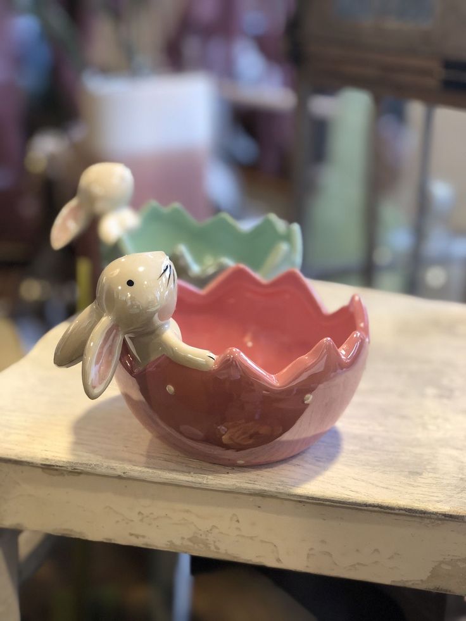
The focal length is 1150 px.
**Question:** Teleop here, how wide is the ceramic dish located at (251, 370) so I can set the jaws? Tell me briefly.
**Answer:** Around 123 millimetres, I'd say.

**Question:** Please report the distance between the lens and the green ceramic egg bowl located at (213, 244). Tell me briefly.
**Answer:** 772 millimetres or so.

**Question:** What depth does the camera see the ceramic dish located at (251, 370) at? Tell me briefly.
**Answer:** That's 545 millimetres.

